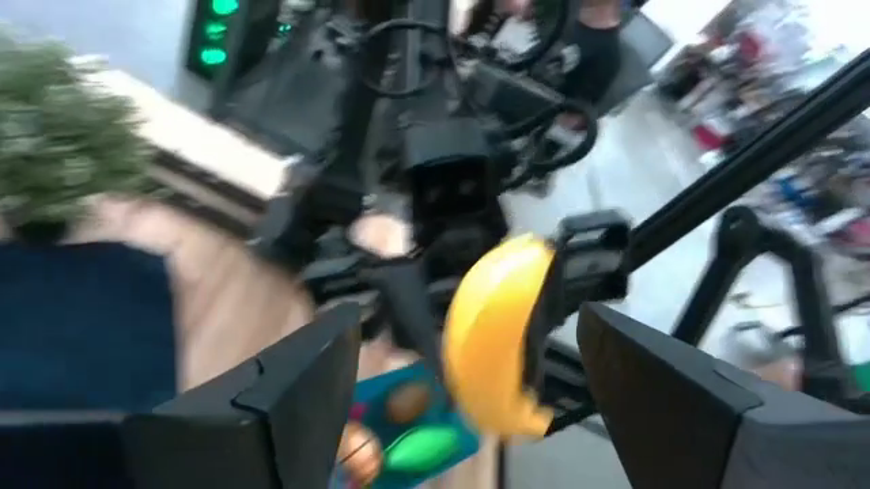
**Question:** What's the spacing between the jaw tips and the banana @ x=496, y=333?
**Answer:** approx. 2.4 centimeters

